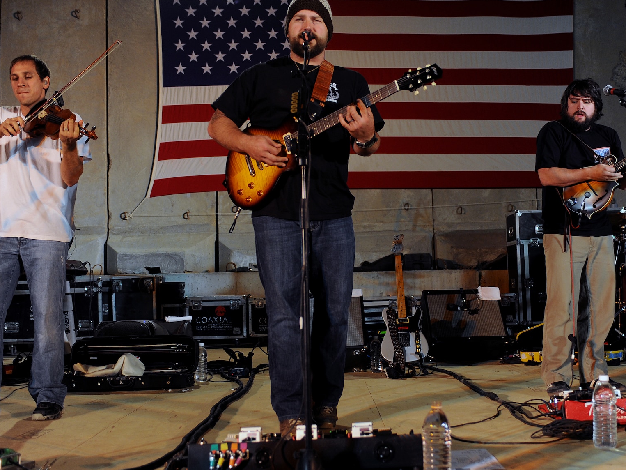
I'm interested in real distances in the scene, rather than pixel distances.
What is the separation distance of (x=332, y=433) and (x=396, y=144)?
636 cm

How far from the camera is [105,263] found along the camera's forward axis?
8.89 m

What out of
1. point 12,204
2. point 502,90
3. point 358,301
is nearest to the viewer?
point 12,204

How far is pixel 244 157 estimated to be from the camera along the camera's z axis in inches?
111

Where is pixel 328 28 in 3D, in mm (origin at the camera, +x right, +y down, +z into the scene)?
(73, -952, 2814)

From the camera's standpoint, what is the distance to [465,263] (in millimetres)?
8647

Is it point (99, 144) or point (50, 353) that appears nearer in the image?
point (50, 353)

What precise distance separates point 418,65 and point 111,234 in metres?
4.96

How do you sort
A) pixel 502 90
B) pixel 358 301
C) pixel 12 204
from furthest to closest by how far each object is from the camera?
pixel 502 90 > pixel 358 301 > pixel 12 204

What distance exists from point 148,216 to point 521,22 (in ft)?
19.5

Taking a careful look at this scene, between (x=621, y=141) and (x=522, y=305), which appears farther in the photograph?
(x=621, y=141)

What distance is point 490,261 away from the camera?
8.19 m

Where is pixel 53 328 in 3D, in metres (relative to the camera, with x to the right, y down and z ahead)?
(-1.50, 0.54, 3.63)

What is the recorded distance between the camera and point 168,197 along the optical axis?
9.02 m

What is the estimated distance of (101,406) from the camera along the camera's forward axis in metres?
4.05

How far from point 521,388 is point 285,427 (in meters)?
2.30

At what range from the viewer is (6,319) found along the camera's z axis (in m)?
7.47

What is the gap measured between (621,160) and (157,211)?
6.80 m

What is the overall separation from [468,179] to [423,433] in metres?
6.34

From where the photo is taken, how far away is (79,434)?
3.16 m

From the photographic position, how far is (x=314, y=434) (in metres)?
2.21

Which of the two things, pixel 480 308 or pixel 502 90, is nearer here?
pixel 480 308

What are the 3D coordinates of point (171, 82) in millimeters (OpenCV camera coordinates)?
(-1908, -2069, 8383)
